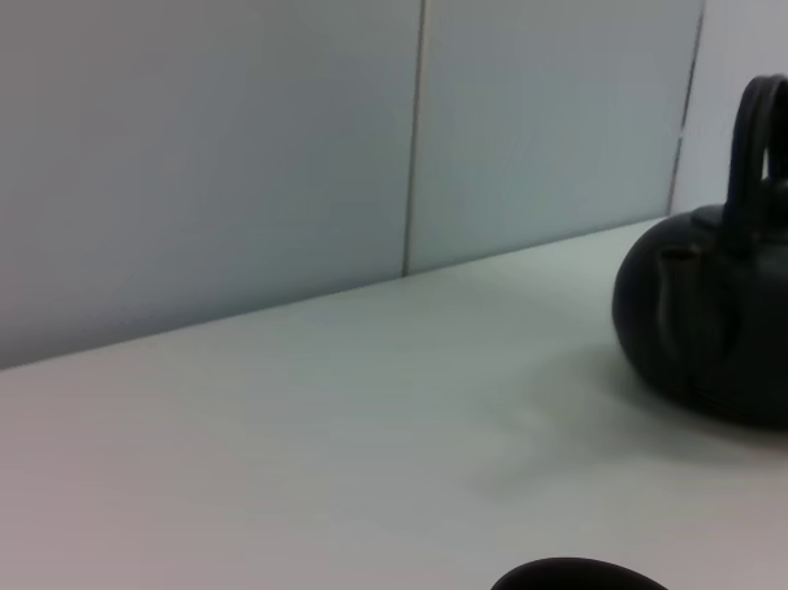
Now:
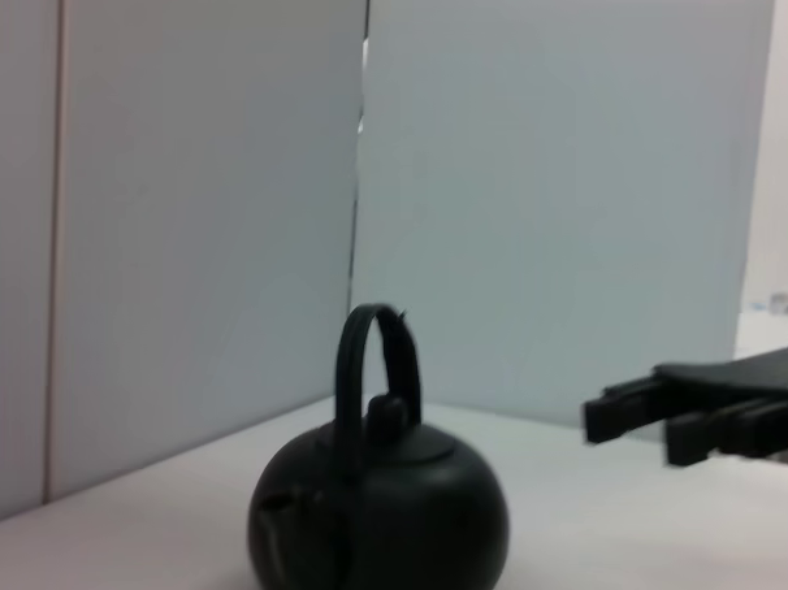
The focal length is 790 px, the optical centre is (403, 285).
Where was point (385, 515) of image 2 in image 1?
[779, 292]
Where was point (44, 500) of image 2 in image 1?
[404, 273]
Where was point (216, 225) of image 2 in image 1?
[564, 21]
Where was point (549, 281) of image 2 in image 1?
out of view
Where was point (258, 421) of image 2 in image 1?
[585, 232]
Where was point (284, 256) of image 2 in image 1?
[626, 61]
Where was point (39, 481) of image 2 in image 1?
[403, 256]
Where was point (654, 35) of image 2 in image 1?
out of view
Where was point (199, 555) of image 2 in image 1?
[551, 330]
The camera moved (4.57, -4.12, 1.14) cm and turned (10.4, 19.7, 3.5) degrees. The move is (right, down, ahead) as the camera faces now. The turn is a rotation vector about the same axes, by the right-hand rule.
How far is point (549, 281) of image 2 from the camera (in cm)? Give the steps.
In image 1: out of view, so can't triangulate
Depth ≈ 79.2 cm
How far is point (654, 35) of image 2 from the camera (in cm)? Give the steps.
In image 1: out of view, so can't triangulate
Depth ≈ 73.2 cm
